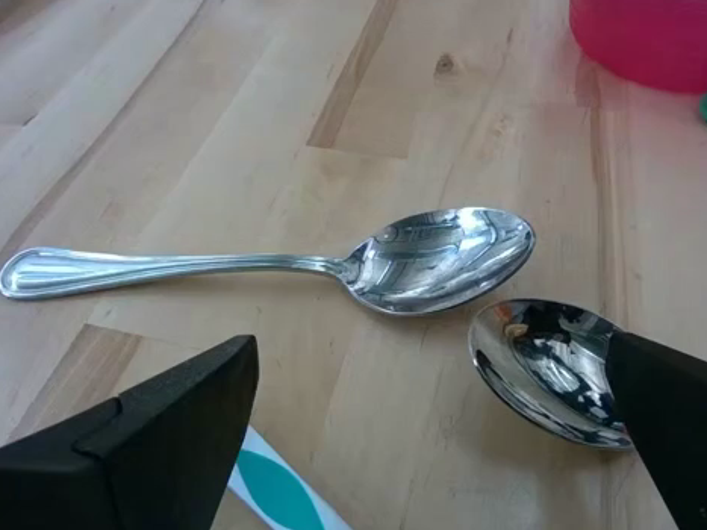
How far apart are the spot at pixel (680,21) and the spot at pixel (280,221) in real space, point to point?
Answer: 175 mm.
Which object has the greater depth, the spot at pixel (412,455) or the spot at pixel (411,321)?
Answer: The spot at pixel (411,321).
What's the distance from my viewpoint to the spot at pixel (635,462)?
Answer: 126 mm.
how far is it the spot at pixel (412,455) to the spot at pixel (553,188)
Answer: 114 mm.
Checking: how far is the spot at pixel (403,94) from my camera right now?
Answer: 225 mm.
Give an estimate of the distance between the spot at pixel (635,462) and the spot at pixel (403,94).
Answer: 173 mm.
